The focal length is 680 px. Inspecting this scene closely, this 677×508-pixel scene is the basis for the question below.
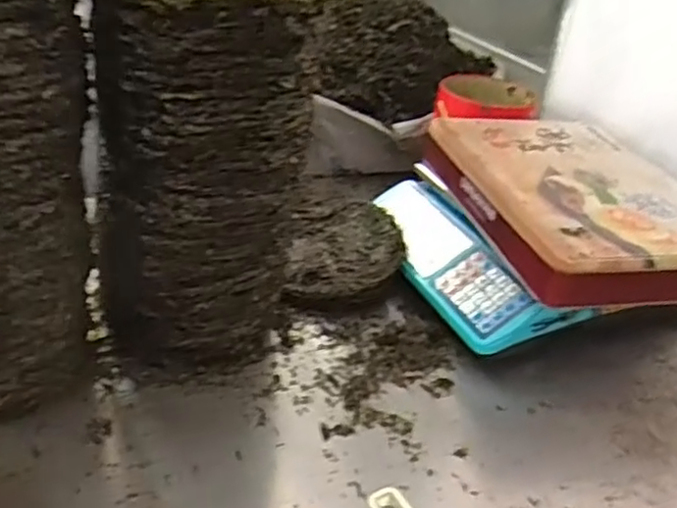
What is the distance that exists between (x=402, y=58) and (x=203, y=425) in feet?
2.745

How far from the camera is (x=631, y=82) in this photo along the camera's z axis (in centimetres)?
120.4

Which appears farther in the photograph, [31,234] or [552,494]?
[552,494]

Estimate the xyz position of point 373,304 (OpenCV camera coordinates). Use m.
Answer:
(0.043, 0.063, 0.849)

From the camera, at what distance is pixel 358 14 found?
1.314 meters

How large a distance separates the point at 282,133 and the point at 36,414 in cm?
34.8

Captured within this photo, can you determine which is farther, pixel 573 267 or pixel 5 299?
pixel 573 267

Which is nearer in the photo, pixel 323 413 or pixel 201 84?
pixel 201 84

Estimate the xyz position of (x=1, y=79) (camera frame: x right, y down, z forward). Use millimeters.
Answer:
(-241, -125, 487)

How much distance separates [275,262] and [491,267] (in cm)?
28.8

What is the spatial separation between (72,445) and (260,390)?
0.187 m

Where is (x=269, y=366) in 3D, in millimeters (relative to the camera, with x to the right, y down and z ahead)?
(-76, 123, 747)

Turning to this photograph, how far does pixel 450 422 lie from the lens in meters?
0.707

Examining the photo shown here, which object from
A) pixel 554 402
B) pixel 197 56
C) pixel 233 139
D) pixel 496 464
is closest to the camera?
pixel 197 56

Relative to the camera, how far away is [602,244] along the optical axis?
73.1cm

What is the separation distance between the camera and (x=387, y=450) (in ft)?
2.153

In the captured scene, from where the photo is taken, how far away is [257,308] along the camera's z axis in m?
0.719

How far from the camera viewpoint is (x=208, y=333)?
0.701 m

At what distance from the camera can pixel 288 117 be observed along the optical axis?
61.3 cm

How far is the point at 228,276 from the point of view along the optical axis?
0.669 m

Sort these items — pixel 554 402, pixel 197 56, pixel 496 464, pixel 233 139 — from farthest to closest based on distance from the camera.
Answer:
pixel 554 402
pixel 496 464
pixel 233 139
pixel 197 56

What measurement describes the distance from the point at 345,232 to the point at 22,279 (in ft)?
1.541

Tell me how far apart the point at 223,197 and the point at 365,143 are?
653 millimetres
